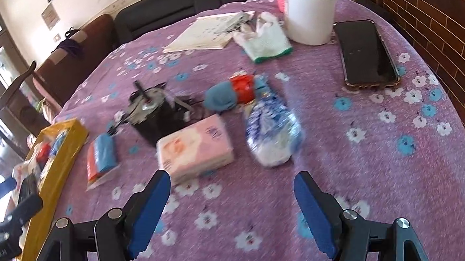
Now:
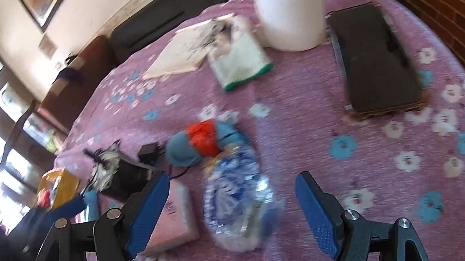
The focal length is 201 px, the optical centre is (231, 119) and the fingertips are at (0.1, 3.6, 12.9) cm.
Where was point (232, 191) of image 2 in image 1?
[273, 115]
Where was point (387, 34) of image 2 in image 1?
[378, 42]
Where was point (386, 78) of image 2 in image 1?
[373, 67]
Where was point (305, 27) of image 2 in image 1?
[319, 28]
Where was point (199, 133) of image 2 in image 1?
[242, 81]
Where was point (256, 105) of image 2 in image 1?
[280, 73]
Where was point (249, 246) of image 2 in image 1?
[282, 158]
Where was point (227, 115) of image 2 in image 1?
[259, 76]
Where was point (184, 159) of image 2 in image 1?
[221, 104]
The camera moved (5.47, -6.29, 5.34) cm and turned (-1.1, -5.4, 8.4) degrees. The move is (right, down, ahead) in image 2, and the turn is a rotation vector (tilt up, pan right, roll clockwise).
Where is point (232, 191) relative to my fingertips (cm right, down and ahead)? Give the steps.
Match in image 1: (273, 115)
Lens distortion: small
Corrected for the turn = (273, 115) rotated by (1.1, 5.4, -8.4) degrees = (292, 103)
Parallax in y = 103 - 191 = -88 px
Pixels from centre = 103 - 119 = -16 px
Depth = (focal length * move down - pixels from centre * move ahead) / parallax = (201 * (-6.29) - (-16) * 5.34) / (-88) = (-1264.29 - (-85.44)) / (-88) = -1178.85 / (-88) = 13.4 cm
Right of the camera: about 0.1 cm
Down from the camera: about 5.0 cm
From the fingertips = (right, down, depth) - fingertips = (0.1, 5.0, 13.4) - (0.1, 3.6, 12.9) = (0.0, 1.4, 0.5) cm
Between the fingers? maybe
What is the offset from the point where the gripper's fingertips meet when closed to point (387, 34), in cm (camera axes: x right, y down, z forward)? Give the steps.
Match in image 1: (378, 42)
Lens distortion: too large to triangulate
Depth by eye: about 14.7 cm
Right of the camera: about 16.1 cm
Down from the camera: about -8.7 cm
From the fingertips = (right, down, depth) - fingertips = (16.1, -8.7, 14.7) - (0.1, 3.6, 12.9) = (16.0, -12.3, 1.8) cm
Between the fingers? no
